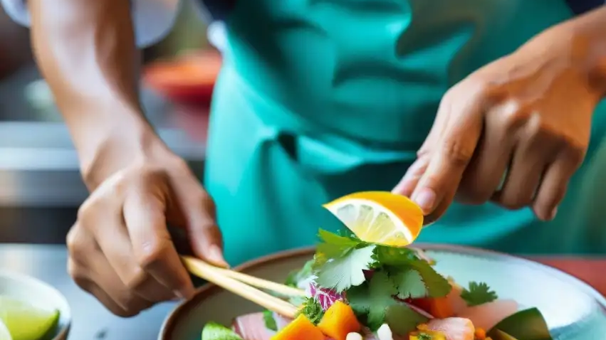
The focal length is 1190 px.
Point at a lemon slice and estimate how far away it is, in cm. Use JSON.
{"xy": [379, 217], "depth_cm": 79.2}
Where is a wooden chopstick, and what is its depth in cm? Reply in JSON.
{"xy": [238, 287], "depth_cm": 81.8}
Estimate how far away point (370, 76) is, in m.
1.065
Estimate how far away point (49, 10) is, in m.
0.991
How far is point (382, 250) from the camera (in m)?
0.775
